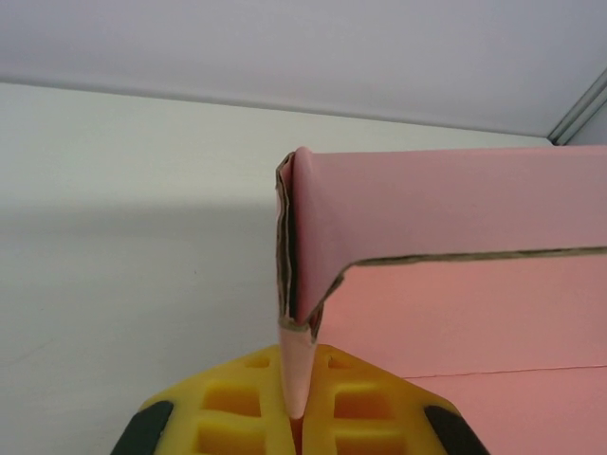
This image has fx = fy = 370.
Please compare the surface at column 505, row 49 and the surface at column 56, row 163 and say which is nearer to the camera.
the surface at column 56, row 163
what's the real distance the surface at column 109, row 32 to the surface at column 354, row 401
roughly 48.2 cm
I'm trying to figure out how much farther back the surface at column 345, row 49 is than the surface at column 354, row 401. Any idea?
roughly 43.2 cm
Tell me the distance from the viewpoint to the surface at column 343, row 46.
roughly 49.9 cm
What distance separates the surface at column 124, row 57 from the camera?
roughly 43.9 cm
